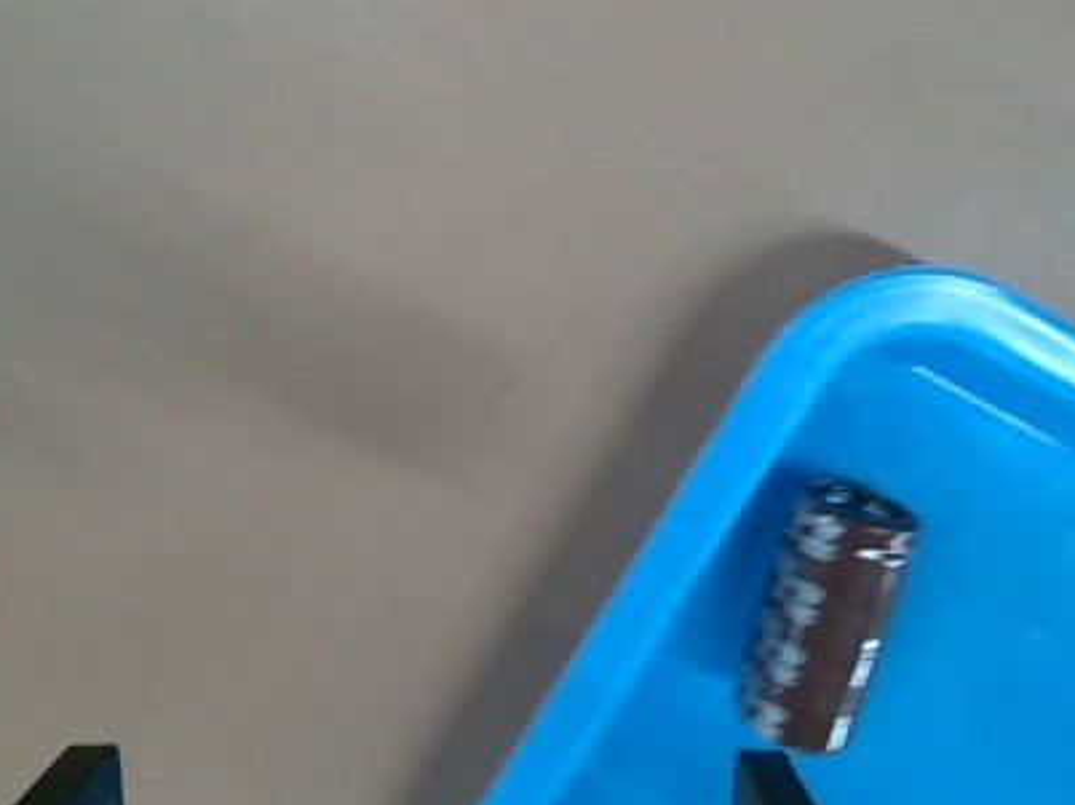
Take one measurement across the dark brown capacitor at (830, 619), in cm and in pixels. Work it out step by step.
Actual size ≈ 2.6 cm
Endpoints: (769, 599), (880, 636)
Size in the image = √((880 − 769)² + (636 − 599)²) = 117 px
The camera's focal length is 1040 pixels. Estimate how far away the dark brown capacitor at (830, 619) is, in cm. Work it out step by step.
Distance from the camera = focal length × actual size ÷ size in the image = 1040 × 2.6 ÷ 117 = 23.1 cm
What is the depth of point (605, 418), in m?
0.264
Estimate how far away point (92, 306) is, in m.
0.269
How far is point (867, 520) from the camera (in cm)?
23.7
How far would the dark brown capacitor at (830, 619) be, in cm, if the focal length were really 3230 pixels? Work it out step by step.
Distance from the camera = focal length × actual size ÷ size in the image = 3230 × 2.6 ÷ 117 = 71.8 cm
